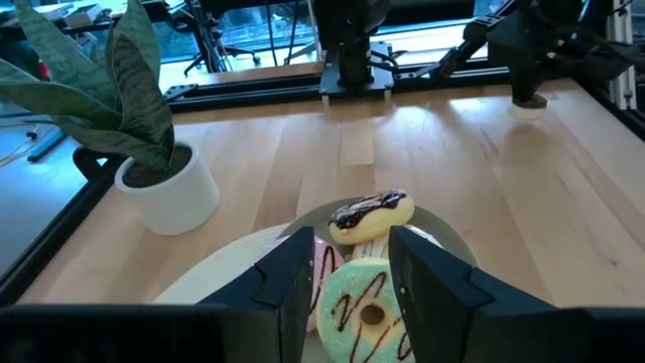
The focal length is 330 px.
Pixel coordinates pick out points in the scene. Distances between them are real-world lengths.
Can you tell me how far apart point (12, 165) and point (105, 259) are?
2.82 metres

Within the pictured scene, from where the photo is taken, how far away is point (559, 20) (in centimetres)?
35.7

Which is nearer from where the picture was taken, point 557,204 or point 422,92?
point 557,204

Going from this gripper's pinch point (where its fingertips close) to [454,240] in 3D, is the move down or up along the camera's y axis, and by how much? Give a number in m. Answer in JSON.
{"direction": "down", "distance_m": 0.031}

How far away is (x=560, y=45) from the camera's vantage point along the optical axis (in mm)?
370

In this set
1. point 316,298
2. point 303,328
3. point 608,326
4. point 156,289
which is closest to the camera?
point 608,326

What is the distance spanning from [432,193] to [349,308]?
0.20 meters

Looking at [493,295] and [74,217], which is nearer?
[493,295]

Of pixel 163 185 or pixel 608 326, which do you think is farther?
pixel 163 185

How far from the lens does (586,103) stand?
0.47 m

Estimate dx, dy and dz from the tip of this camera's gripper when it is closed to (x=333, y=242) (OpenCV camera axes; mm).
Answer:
(-2, 38, 218)

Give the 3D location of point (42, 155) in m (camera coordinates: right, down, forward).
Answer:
(-2.094, -0.218, 2.391)

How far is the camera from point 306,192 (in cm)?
40.9

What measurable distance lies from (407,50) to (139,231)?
0.61m

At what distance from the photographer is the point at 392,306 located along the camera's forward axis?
226mm

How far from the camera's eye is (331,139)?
0.49 metres

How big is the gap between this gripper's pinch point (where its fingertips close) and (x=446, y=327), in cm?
4.2

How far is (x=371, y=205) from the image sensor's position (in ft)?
0.92

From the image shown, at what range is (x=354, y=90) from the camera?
54.3 centimetres

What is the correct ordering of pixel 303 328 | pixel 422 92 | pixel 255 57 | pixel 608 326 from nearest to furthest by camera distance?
pixel 608 326
pixel 303 328
pixel 422 92
pixel 255 57

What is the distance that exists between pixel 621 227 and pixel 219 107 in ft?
1.98

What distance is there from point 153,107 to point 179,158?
3.44 inches

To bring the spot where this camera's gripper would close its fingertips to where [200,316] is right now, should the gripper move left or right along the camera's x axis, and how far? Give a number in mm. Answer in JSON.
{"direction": "left", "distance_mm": 23}

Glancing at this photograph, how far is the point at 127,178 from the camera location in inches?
14.11

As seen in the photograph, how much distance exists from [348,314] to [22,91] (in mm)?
282

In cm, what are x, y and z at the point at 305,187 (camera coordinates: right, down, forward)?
(-2.5, 0.2, 41.6)

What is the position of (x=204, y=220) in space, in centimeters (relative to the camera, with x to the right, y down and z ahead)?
(-14.6, 4.2, 39.1)
